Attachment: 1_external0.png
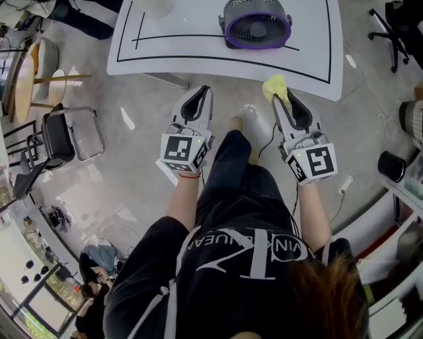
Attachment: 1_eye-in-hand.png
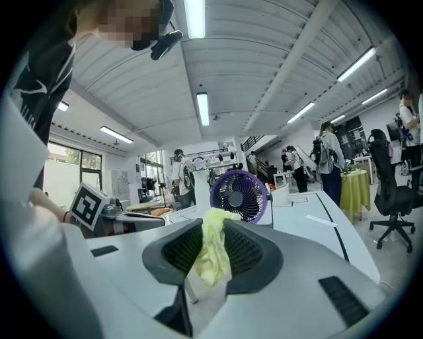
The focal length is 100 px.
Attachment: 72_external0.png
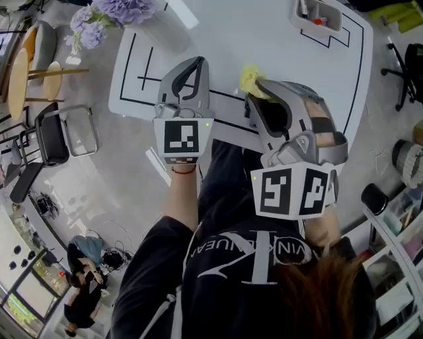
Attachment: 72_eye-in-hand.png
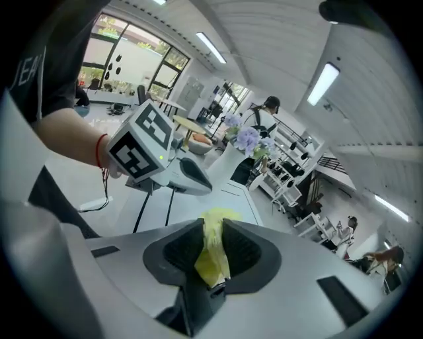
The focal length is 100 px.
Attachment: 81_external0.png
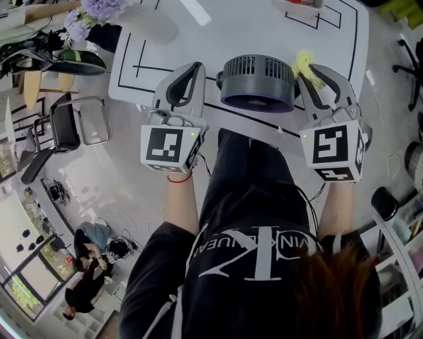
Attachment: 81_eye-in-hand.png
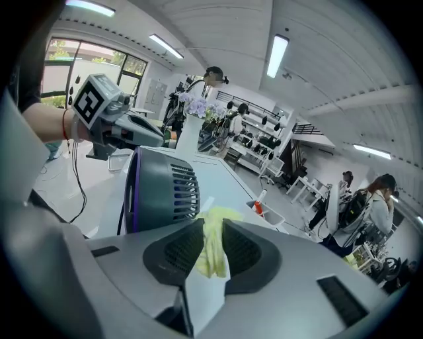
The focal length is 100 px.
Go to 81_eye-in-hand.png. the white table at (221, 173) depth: 2 feet
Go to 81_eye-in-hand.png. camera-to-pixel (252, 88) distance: 9 feet
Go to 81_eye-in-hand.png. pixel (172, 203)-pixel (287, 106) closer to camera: pixel (172, 203)
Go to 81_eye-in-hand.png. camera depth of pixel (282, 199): 8 feet
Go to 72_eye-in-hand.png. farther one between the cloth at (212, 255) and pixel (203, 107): pixel (203, 107)
